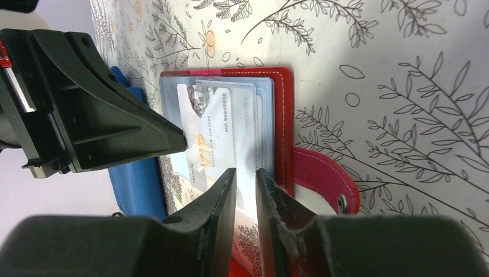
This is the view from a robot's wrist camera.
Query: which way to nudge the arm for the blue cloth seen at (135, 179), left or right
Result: Left, that's it.
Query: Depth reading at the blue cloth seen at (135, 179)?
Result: Its depth is about 32.1 centimeters.
